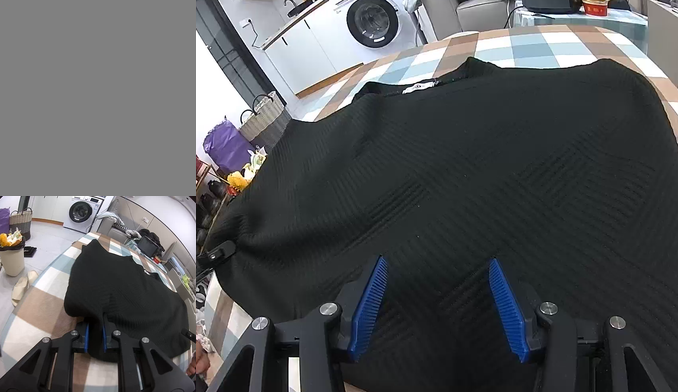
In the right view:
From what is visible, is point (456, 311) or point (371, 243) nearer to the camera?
point (456, 311)

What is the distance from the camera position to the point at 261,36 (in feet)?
6.720

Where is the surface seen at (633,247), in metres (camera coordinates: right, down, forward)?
(0.117, 0.030, 0.108)

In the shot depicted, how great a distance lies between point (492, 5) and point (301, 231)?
5.600 ft

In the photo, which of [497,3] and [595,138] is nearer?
[595,138]

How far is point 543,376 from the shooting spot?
4.7 centimetres

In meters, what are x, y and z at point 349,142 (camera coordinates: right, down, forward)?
(-0.108, -0.067, 0.286)

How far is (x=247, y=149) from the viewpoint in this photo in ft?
4.416

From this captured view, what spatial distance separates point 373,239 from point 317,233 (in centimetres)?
6.3

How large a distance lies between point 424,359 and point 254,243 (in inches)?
8.97

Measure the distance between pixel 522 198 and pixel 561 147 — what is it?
0.191ft

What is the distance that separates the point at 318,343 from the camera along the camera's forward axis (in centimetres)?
5.6

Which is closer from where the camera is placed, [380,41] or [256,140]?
[256,140]

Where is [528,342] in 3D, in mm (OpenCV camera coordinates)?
(28, 45, 61)

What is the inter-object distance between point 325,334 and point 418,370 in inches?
3.04

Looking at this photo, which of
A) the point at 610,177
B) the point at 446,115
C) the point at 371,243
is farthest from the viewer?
the point at 446,115

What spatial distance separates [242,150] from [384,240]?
179.4cm

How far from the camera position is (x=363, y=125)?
30.2 cm

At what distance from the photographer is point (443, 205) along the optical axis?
0.177 m

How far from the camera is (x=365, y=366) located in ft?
0.393

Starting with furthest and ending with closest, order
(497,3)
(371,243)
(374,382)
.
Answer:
(497,3)
(371,243)
(374,382)

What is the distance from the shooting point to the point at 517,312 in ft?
0.240

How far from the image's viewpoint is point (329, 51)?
2124 mm
